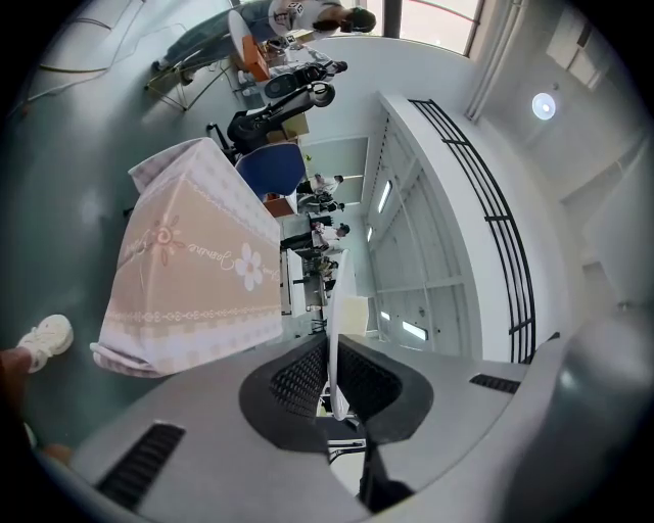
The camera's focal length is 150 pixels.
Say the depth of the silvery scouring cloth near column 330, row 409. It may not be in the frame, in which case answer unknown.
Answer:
unknown
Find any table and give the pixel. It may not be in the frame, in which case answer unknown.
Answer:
column 195, row 267
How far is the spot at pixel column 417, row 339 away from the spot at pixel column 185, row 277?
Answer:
403 cm
